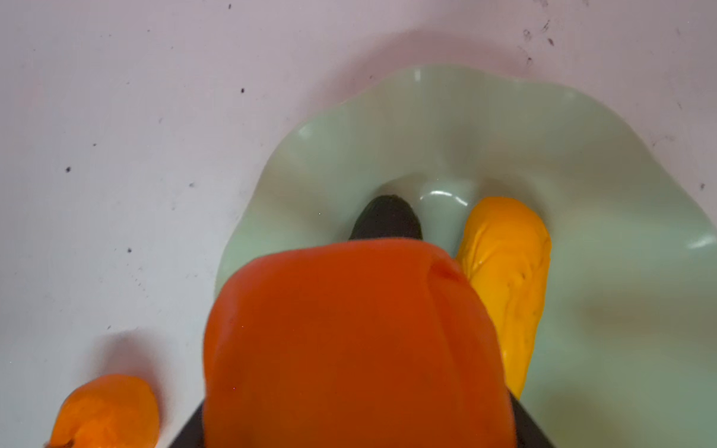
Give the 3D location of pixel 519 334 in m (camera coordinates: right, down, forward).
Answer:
(0.073, 0.047, 0.190)

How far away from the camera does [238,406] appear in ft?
0.224

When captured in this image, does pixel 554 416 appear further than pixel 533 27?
No

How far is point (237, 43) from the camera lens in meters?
0.284

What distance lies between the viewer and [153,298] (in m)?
0.280

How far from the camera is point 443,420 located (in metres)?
0.067

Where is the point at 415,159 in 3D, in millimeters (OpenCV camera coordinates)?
(32, -35, 224)

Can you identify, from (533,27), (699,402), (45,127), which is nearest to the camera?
(699,402)

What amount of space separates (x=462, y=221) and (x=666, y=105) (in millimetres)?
135

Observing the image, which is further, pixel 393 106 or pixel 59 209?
pixel 59 209

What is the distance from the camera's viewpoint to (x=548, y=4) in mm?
246

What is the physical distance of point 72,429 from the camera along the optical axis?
0.780 ft

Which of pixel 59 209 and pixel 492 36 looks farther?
pixel 59 209

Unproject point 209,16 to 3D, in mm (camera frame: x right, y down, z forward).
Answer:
(-115, -150, 291)

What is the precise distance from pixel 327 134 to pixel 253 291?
0.142 metres

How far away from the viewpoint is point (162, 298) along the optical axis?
0.279 m

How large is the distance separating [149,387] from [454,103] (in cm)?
25.6

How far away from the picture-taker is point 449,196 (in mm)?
237

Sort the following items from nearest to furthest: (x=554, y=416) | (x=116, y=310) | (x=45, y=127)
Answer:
(x=554, y=416), (x=116, y=310), (x=45, y=127)

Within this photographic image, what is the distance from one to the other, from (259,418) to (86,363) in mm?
285

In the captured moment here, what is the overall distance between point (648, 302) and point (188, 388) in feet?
0.868

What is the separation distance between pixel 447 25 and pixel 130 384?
296mm

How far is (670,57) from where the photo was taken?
23.1cm
